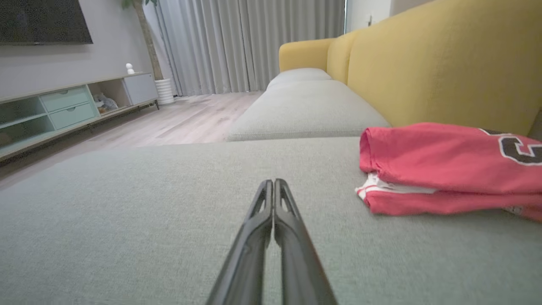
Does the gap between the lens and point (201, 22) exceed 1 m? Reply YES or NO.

YES.

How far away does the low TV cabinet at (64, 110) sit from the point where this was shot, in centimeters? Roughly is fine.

172

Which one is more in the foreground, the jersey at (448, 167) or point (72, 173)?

jersey at (448, 167)

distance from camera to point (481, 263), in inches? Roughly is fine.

7

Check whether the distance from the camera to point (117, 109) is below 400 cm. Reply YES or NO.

YES.

